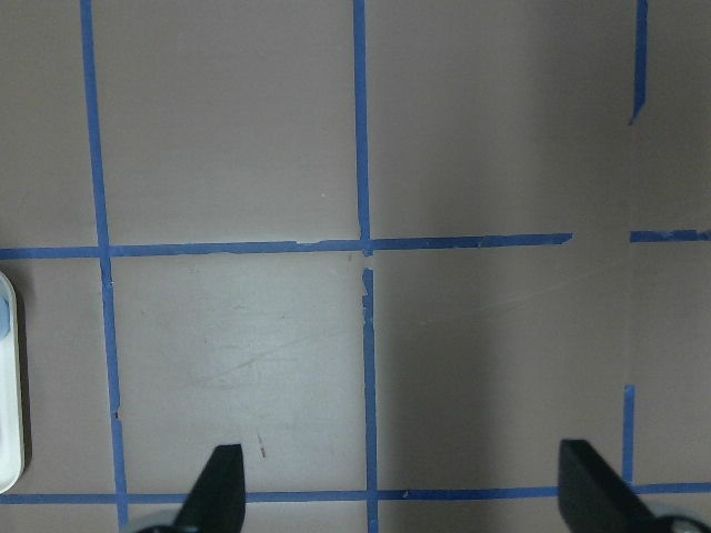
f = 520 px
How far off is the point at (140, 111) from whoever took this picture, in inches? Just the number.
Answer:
18.1
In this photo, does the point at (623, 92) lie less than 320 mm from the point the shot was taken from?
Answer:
no
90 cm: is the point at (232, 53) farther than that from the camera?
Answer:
no
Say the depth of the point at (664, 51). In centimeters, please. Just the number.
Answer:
44.6
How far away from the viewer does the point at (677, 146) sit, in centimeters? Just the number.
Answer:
45.4
